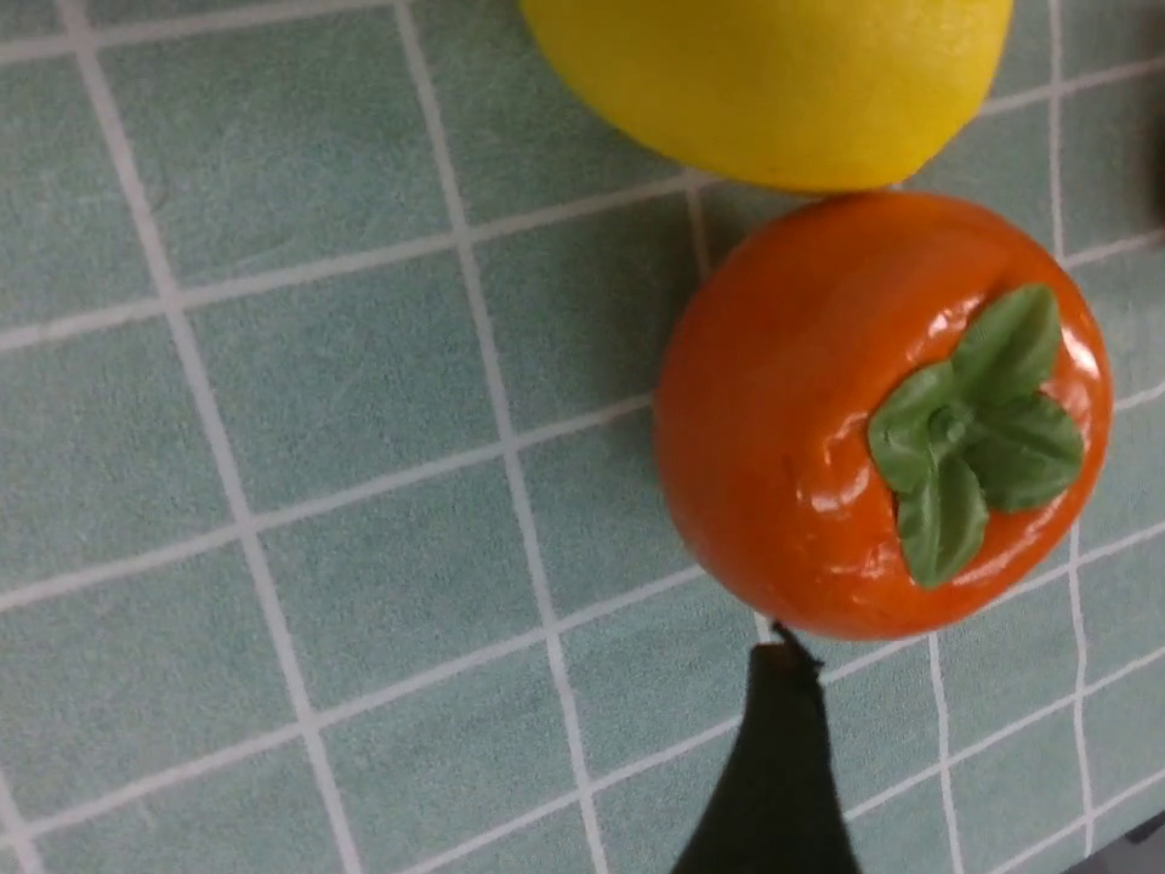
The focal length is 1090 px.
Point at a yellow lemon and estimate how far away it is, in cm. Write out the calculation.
Position in the image: (801, 95)
Edge pixels: (580, 96), (984, 96)
Size in the image = 984 - 580 = 404 px
True size ~ 6.3 cm
Depth = focal length * true size / size in the image = 1090 * 6.3 / 404 = 17.0 cm
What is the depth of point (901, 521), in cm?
18.0
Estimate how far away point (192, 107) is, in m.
0.17
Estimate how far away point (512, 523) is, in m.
0.21
